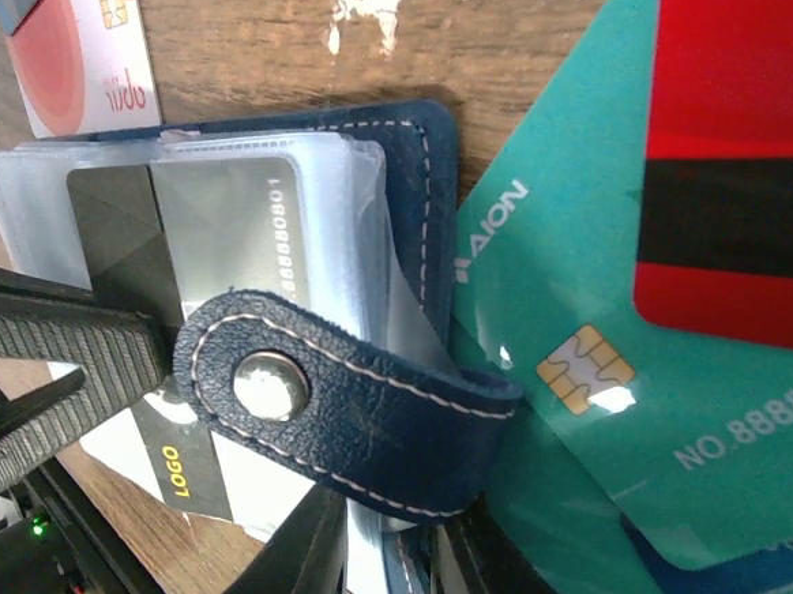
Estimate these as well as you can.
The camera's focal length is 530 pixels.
The separation between the fingertips and the card at (x=79, y=52) measures 13.4 cm.
